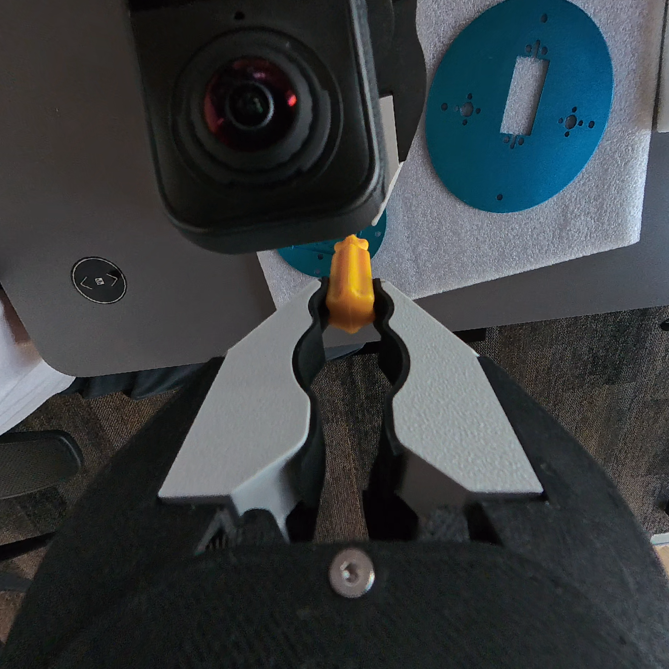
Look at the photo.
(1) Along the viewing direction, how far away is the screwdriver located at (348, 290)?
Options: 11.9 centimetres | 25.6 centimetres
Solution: 11.9 centimetres
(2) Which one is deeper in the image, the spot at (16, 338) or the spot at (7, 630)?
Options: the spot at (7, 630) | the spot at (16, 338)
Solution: the spot at (7, 630)
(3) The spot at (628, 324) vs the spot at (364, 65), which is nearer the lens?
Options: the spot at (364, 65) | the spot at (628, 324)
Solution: the spot at (364, 65)
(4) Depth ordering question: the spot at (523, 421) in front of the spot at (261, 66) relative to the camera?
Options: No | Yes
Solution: No
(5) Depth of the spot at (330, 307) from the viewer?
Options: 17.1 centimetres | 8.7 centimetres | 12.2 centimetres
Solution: 12.2 centimetres
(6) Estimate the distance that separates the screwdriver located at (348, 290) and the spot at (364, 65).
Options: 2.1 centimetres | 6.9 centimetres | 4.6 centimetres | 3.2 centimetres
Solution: 6.9 centimetres
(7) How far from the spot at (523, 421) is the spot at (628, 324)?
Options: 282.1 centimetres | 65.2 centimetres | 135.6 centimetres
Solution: 135.6 centimetres
